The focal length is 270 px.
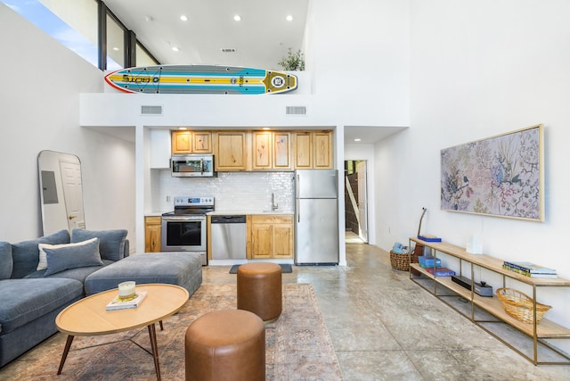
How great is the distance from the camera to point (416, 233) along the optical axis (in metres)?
4.40

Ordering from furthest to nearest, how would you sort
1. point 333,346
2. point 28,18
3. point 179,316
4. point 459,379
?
point 28,18 → point 179,316 → point 333,346 → point 459,379

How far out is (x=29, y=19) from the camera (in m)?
3.60

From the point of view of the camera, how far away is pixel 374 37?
4629 millimetres

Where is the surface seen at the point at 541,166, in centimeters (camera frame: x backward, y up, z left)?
(-223, 20, -214)

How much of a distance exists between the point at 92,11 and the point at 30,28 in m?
1.64

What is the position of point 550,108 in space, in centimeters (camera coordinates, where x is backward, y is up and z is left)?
(-223, 68, -222)

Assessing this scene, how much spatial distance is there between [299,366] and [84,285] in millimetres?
2311

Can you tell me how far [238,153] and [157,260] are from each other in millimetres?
2445

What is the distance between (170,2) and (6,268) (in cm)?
490

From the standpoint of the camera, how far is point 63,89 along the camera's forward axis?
4.09 metres

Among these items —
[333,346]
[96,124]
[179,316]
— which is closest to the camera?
[333,346]

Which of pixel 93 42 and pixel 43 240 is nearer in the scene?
pixel 43 240

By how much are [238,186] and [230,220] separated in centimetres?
89

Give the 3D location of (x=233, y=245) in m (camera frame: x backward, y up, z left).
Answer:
(-4.70, -0.97, 0.90)

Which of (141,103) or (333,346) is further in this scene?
(141,103)

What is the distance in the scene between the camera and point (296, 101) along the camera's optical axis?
463cm

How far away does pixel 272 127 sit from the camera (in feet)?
15.4

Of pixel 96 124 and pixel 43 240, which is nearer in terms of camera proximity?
pixel 43 240

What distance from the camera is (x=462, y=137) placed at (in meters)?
3.29

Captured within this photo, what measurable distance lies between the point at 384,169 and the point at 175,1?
5.19m

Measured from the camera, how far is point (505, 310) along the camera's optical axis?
7.74 feet

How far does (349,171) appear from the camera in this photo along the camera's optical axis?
7875 millimetres
